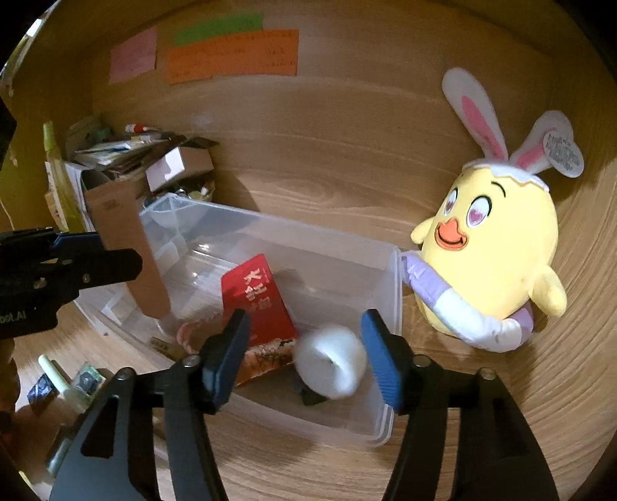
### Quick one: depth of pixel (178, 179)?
~0.275 metres.

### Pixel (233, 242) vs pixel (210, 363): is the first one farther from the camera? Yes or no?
Yes.

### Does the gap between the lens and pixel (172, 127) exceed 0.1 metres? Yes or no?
Yes.

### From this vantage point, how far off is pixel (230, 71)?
~0.231 metres.

